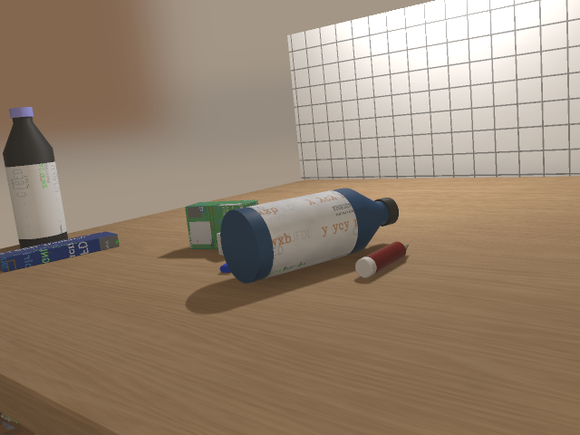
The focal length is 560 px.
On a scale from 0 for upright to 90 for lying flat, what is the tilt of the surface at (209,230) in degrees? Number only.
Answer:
0
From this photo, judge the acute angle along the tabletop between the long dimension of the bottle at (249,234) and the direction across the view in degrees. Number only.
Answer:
35
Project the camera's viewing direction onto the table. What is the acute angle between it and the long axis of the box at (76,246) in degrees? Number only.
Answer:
51
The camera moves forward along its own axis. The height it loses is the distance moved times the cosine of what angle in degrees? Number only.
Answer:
80
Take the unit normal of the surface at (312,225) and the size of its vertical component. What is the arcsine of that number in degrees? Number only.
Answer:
20
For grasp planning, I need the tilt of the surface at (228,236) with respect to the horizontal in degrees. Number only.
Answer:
90
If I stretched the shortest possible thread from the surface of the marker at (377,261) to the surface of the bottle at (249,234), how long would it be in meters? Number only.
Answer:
0.024
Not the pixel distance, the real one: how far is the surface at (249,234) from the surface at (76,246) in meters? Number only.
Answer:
0.327
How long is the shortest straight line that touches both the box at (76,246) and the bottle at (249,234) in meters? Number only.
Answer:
0.266
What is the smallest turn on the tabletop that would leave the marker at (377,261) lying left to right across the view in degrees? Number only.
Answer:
53
